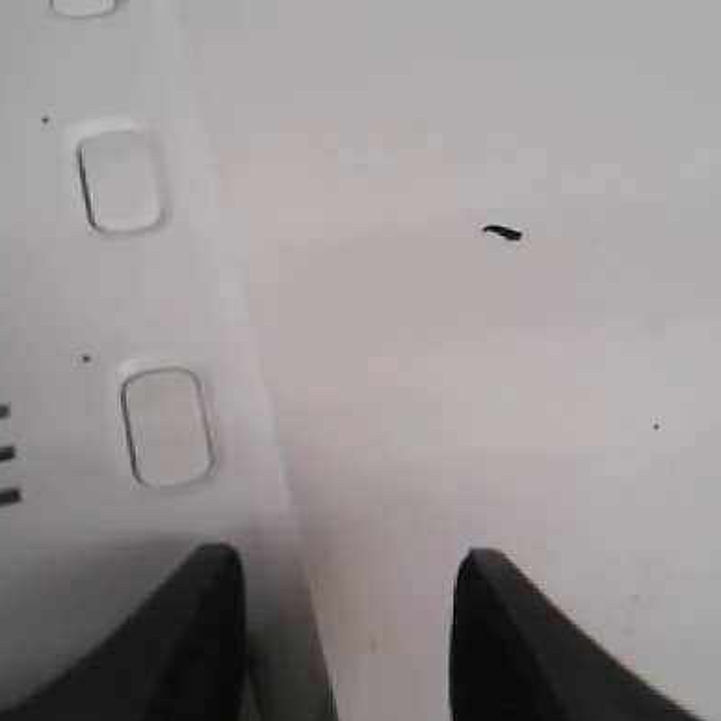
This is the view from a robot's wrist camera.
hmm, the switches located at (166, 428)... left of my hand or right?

left

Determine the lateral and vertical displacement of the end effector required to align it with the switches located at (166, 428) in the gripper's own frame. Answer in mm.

left: 26, up: 23

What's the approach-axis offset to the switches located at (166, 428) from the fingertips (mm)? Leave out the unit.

25

